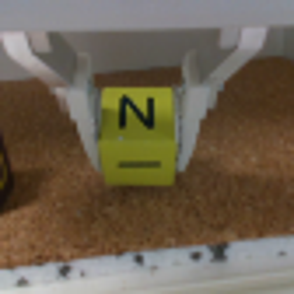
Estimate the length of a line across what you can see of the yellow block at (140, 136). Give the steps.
Real size ≈ 3.1 cm
Opposite edges: (103, 136), (173, 136)
Apparent size = 173 - 103 = 70 px
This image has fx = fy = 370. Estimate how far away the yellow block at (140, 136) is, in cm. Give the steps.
Depth = focal length × real size / apparent size = 370 × 3.1 / 70 = 16.4 cm
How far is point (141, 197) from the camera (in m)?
0.18
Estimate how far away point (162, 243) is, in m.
0.15
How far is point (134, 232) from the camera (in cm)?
15.5
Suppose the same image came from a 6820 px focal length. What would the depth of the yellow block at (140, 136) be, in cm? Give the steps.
Depth = focal length × real size / apparent size = 6820 × 3.1 / 70 = 302.0 cm
